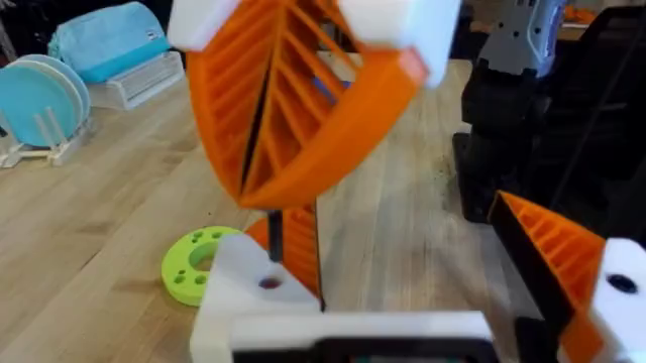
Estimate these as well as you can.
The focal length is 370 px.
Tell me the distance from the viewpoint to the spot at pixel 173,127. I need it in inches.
23.9
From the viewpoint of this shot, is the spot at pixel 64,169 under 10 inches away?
No
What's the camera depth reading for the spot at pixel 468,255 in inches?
15.0
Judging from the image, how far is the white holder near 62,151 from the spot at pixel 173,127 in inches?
6.2
